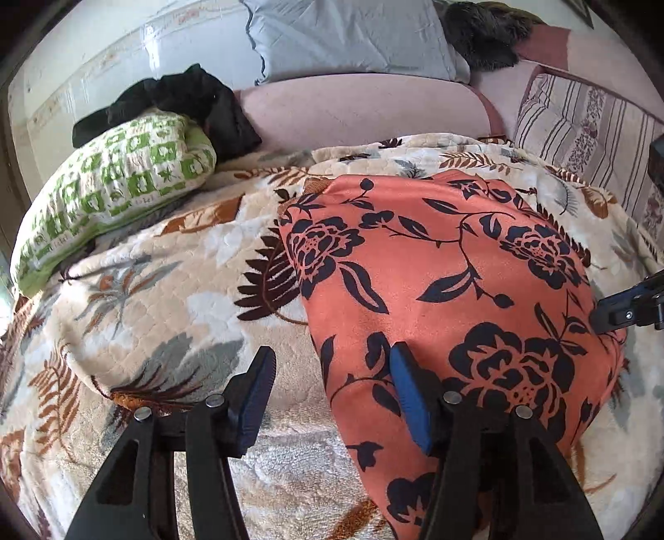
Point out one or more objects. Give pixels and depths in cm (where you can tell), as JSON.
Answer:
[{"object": "grey pillow", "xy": [353, 37]}, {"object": "pink bolster", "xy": [353, 108], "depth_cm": 43.9}, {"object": "leaf-print blanket", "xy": [165, 290], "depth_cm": 22.3}, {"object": "striped cushion", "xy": [581, 121]}, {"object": "green patterned pillow", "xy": [111, 187]}, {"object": "black cloth", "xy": [186, 96], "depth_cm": 35.5}]

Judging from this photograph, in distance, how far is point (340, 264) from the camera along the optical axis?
148mm

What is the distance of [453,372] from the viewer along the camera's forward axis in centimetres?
9.6

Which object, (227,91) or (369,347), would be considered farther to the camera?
(227,91)

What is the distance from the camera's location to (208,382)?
0.495 ft

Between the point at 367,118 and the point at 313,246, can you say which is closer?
the point at 313,246

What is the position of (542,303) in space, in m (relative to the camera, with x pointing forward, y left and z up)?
(0.105, -0.117, -0.010)

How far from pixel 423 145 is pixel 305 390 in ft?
1.74

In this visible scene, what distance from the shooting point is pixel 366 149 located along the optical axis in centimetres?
46.8

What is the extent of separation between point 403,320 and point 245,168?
43.8 centimetres

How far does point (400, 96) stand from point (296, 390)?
61.0cm

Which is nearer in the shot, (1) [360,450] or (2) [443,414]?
(2) [443,414]

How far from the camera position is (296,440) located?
0.12 metres

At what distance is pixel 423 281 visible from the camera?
127 millimetres

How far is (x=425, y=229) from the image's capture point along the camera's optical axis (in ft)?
0.52

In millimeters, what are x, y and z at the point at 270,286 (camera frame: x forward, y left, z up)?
(218, 52, -1)

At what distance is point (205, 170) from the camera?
1.112 ft

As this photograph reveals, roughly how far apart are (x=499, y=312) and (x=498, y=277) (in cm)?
2.5
